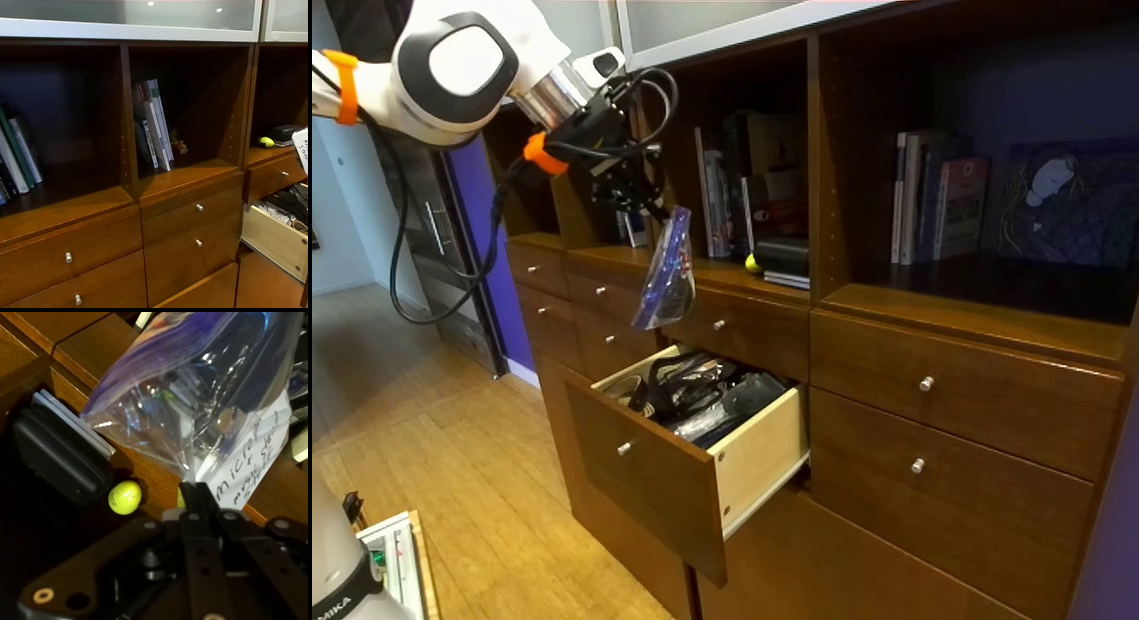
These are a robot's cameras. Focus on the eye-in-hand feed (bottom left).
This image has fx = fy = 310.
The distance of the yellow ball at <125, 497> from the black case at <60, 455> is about 92 mm.
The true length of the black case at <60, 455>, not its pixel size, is 115 mm.
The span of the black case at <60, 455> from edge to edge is 62 mm.
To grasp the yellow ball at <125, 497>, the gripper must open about 45 mm.
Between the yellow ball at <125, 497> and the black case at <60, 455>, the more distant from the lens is the yellow ball.
